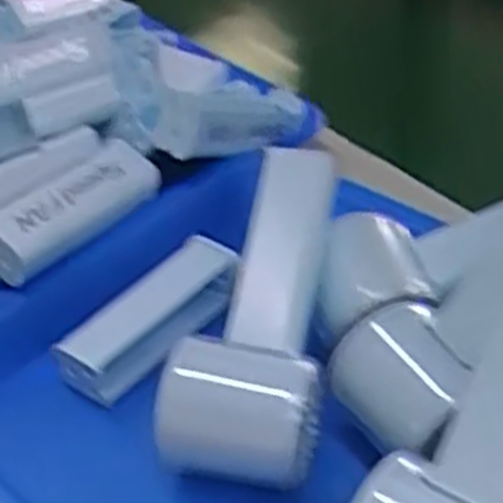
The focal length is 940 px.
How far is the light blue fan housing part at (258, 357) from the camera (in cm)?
41.2
